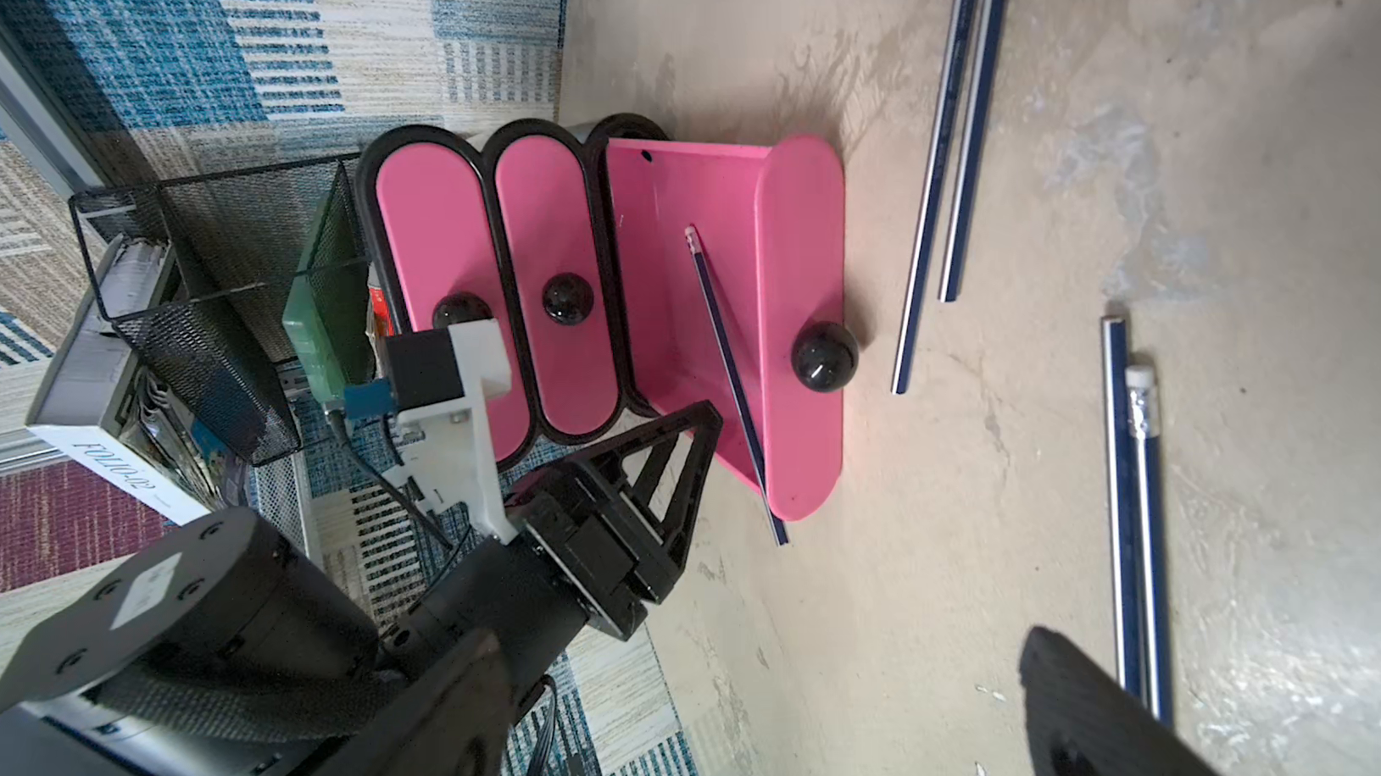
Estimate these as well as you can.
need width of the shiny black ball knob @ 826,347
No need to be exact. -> 3 cm
